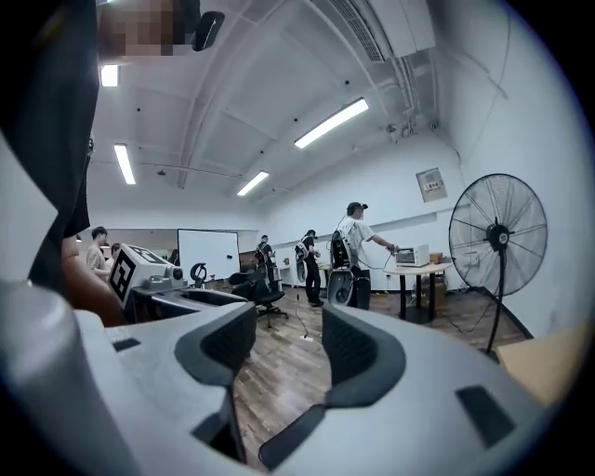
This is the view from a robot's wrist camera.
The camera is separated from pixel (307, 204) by 392.8cm.
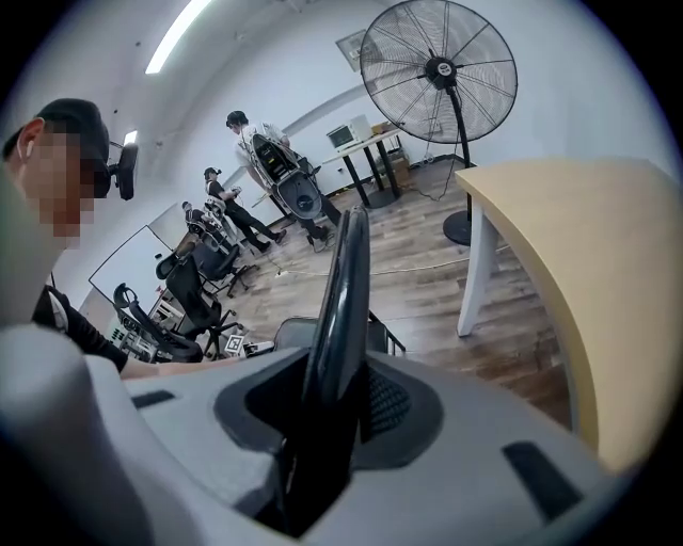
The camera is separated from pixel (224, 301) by 234.5cm.
